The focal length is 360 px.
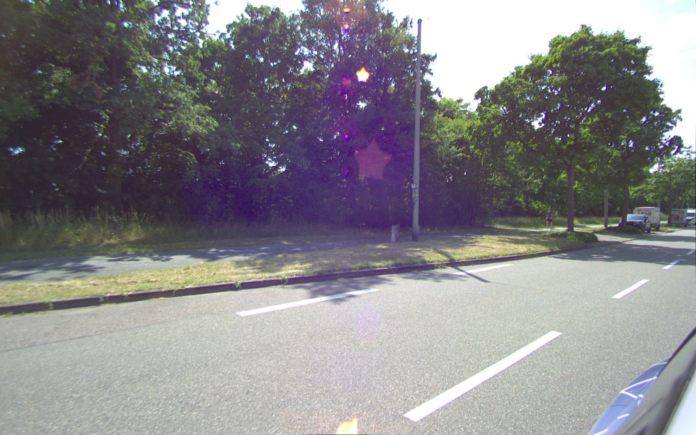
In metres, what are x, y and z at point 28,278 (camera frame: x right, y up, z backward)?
(-6.20, -1.23, -7.08)

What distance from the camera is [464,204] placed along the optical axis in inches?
1145

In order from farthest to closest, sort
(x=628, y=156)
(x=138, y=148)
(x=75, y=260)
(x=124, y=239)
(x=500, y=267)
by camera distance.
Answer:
(x=628, y=156)
(x=138, y=148)
(x=124, y=239)
(x=500, y=267)
(x=75, y=260)

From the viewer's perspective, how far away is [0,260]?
904 cm

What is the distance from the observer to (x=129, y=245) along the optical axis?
465 inches

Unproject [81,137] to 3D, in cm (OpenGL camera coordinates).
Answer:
(-1081, 301, -1486)

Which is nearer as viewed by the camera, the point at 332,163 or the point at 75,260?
the point at 75,260

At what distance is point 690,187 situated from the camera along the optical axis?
178 ft

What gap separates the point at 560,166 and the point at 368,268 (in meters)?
19.5

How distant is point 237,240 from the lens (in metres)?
14.0

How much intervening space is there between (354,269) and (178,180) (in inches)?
566

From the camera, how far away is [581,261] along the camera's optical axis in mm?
11718

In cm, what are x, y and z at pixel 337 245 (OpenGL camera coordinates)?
(-24, -119, -1387)

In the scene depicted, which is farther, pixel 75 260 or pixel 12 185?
pixel 12 185

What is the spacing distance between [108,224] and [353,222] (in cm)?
1327

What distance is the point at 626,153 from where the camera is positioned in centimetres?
2899

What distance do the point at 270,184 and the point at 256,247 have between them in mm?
8173

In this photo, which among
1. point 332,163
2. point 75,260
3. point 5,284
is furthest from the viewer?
point 332,163

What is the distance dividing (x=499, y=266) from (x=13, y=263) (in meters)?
12.7

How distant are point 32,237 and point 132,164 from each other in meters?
6.86

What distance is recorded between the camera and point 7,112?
10.2 m

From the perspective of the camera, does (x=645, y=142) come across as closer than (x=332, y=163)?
No

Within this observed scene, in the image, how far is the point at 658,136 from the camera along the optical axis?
27.7 m
